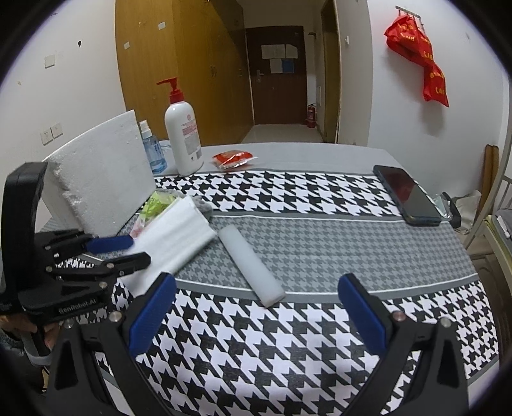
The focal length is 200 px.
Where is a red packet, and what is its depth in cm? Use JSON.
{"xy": [232, 159], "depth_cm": 35.0}
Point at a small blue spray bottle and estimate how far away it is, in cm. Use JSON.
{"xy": [152, 150], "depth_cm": 37.9}
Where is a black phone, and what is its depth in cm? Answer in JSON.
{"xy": [408, 195], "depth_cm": 24.3}
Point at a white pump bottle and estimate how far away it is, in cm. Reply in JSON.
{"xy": [184, 138], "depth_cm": 32.5}
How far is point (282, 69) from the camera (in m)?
2.781
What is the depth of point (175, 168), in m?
0.408
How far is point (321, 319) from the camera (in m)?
0.142
